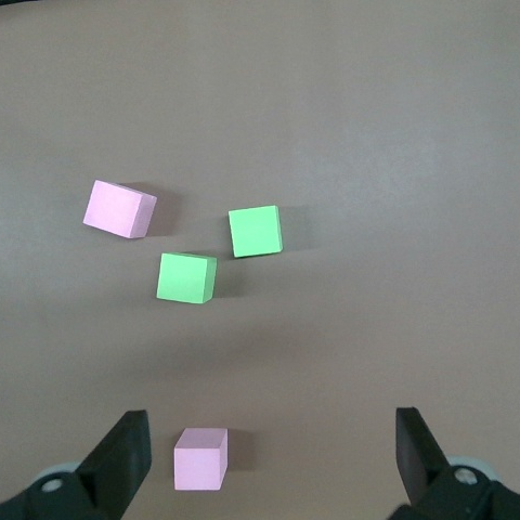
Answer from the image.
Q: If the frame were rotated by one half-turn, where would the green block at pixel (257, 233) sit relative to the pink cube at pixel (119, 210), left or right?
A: left
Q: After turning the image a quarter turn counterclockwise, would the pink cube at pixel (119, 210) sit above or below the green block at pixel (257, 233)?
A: below
